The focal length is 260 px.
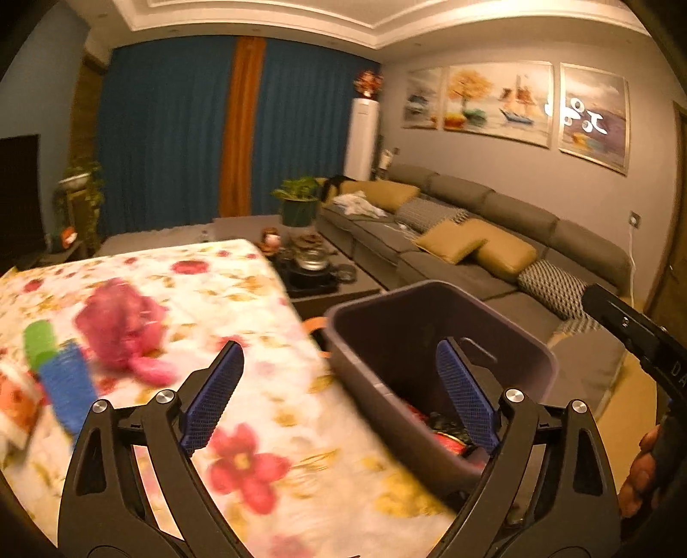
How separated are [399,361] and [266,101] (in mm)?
3234

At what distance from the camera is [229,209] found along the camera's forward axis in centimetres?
294.0

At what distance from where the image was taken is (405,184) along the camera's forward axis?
2.60 metres

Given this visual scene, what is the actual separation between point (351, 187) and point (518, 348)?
270.9cm

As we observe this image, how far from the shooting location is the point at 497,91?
159.6cm

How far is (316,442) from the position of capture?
187mm

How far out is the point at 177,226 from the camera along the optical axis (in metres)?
2.70

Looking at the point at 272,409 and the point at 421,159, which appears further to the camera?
the point at 421,159

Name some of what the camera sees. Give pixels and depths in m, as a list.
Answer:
- pink plastic bag [120, 322]: 0.197 m
- floral-cloth table [215, 292]: 0.371 m
- dark purple trash bin [430, 301]: 0.368 m

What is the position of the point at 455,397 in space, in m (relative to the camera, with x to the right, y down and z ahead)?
(0.045, 0.048, 0.086)

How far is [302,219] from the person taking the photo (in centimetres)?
135.5

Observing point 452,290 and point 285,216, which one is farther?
point 285,216

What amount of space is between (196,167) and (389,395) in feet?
10.50

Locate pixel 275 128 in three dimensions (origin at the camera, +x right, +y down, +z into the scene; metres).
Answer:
(-0.789, -1.759, 2.756)

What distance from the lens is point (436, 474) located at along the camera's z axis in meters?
0.14

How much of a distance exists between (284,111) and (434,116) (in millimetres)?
1758

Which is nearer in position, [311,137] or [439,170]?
[439,170]

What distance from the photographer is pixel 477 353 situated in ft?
1.10
